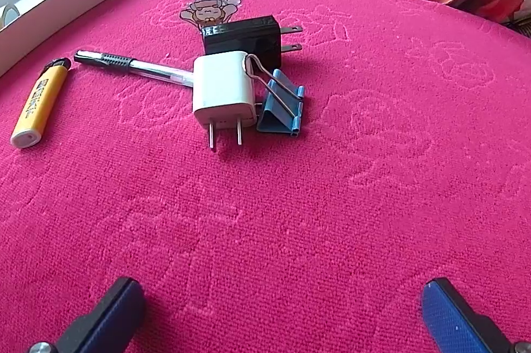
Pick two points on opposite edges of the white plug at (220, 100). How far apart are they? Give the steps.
True size ≈ 2.7 cm
Endpoints: (192, 104), (254, 96)
Size in the image = √((254 − 192)² + (104 − 96)²) = 63 px
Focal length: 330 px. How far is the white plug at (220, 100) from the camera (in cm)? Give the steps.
Depth = focal length × true size ÷ size in the image = 330 × 2.7 ÷ 63 = 14.1 cm
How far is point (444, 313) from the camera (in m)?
0.090
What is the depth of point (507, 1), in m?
0.220
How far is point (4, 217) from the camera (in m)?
0.129
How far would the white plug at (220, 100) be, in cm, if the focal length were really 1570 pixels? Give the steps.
Depth = focal length × true size ÷ size in the image = 1570 × 2.7 ÷ 63 = 67.3 cm
